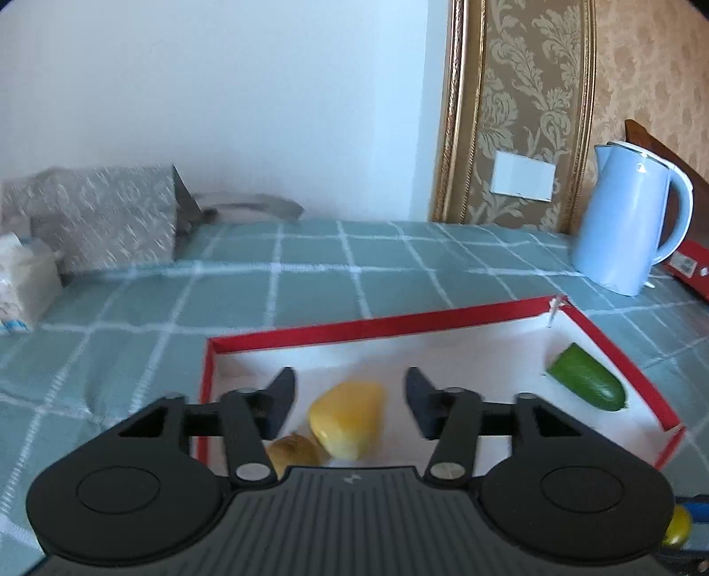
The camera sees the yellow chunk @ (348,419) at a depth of 16.6 centimeters.
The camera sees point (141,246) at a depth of 33.5 centimeters.
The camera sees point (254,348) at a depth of 22.2 centimeters.
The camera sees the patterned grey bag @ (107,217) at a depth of 31.2 centimeters.
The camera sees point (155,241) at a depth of 34.0 centimeters.
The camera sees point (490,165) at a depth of 59.3 centimeters.
